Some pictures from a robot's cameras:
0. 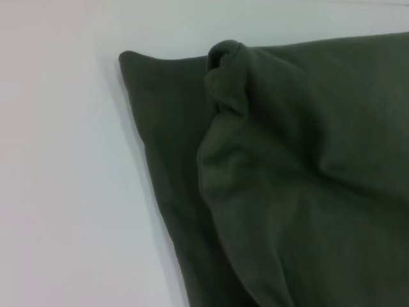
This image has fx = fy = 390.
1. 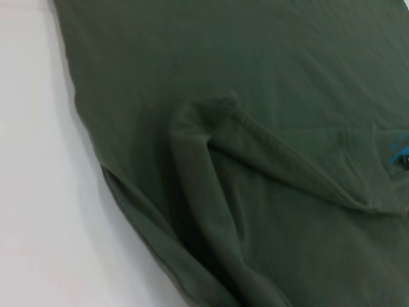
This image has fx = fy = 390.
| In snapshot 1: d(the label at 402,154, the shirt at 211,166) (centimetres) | 20.4 |
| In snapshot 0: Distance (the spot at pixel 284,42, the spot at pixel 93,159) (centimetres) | 17.8 |
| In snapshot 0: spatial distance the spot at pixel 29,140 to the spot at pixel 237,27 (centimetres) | 17.6 |
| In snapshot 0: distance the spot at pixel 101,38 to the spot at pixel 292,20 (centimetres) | 15.7 |
